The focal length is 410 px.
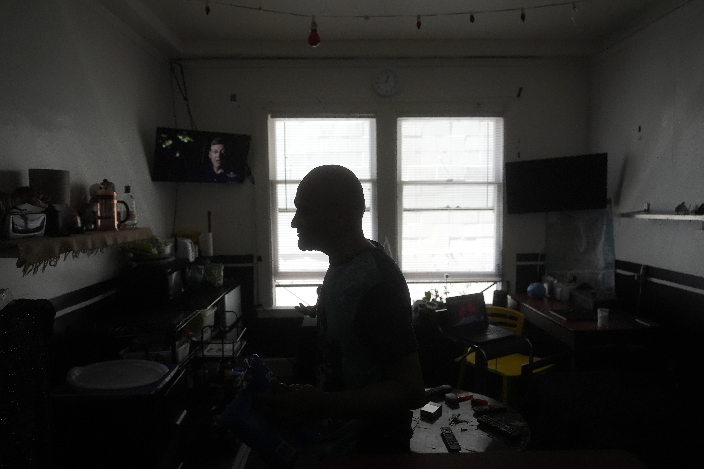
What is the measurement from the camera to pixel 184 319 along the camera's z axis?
97.1 inches

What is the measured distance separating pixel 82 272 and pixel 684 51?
4213mm

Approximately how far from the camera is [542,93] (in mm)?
3850

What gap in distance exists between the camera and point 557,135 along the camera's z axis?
389 centimetres

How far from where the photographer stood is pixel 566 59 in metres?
3.83

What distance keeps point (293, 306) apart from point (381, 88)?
2.22m

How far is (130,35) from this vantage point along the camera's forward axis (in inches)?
122

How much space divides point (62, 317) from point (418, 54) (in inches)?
131

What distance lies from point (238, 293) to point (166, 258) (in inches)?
38.0

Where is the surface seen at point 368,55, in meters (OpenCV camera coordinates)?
(0.15, -1.60, 3.69)

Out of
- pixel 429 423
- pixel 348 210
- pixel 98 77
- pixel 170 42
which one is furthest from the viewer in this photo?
pixel 170 42

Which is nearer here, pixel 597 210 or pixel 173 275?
pixel 173 275

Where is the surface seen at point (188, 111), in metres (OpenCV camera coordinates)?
(-1.50, -1.13, 3.79)

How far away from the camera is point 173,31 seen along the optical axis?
342 cm

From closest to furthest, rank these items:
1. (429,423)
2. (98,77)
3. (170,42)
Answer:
(429,423) → (98,77) → (170,42)

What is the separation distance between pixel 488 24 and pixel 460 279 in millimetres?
2219

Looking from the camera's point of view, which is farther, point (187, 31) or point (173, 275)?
point (187, 31)

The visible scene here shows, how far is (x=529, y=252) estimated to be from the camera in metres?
3.96

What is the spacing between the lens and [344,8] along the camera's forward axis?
3043 millimetres

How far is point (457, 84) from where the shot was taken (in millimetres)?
3811

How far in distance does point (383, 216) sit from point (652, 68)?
94.2 inches

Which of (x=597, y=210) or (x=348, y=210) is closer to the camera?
(x=348, y=210)

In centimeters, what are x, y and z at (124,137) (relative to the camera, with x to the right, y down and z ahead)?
(-166, -71, 302)
